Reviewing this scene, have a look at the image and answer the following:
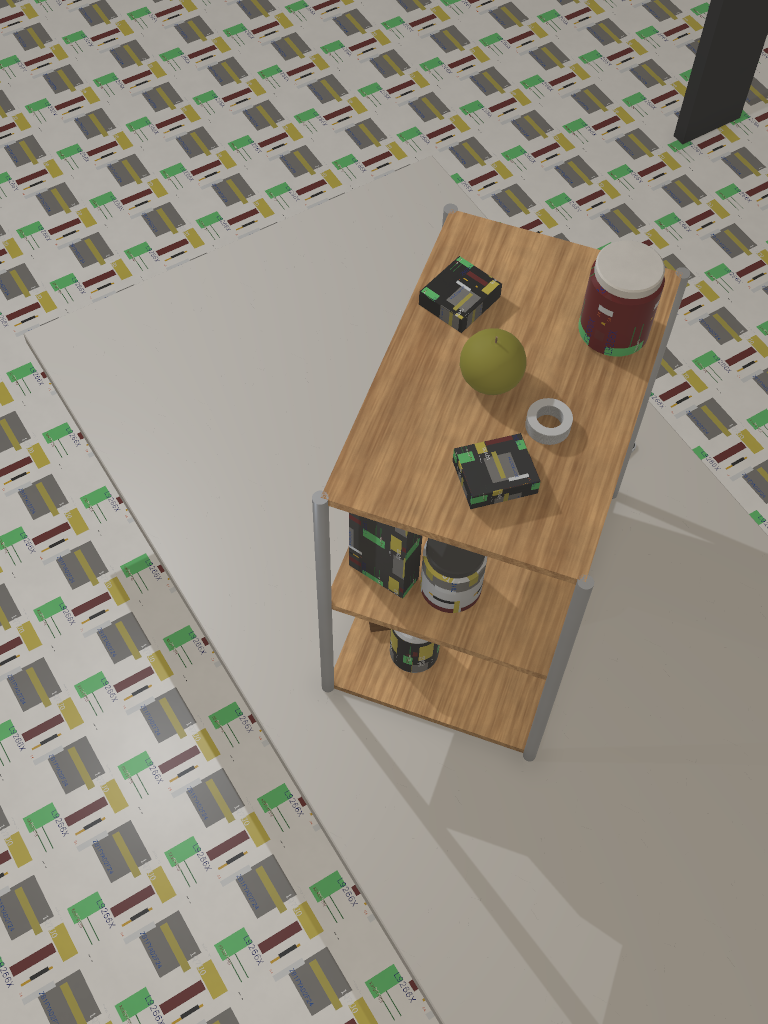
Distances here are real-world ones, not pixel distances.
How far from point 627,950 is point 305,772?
50.6 cm

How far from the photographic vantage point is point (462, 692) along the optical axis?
76.11 inches

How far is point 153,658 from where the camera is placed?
271.7cm

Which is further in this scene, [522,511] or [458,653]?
[458,653]

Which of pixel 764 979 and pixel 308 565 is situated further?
pixel 308 565

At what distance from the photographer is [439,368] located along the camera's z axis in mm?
1585

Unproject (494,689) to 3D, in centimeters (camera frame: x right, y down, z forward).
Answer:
(16.4, 26.4, 193.7)

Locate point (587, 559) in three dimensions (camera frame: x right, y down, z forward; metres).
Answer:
(0.227, 0.053, 1.452)

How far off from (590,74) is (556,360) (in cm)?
234.7

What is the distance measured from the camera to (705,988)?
173.5 centimetres

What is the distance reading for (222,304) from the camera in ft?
7.62

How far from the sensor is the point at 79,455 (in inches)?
117.04

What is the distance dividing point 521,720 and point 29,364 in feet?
5.63

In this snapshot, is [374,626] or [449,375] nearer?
[449,375]

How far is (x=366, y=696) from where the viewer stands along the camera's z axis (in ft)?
6.33

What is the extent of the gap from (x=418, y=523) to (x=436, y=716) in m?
0.53

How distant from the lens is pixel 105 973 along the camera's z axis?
7.844ft
